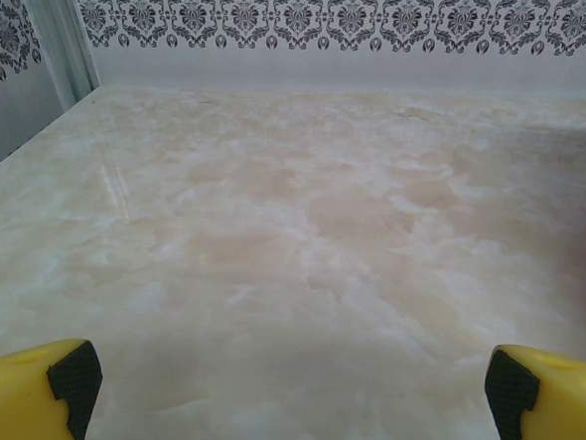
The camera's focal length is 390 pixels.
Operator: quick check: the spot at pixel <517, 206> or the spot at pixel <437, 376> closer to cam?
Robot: the spot at pixel <437, 376>
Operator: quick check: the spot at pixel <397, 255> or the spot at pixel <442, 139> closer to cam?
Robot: the spot at pixel <397, 255>
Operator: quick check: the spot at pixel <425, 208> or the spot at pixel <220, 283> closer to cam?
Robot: the spot at pixel <220, 283>
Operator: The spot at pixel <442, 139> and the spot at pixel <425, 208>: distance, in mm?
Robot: 110 mm
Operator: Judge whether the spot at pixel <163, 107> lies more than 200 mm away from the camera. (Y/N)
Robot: Y
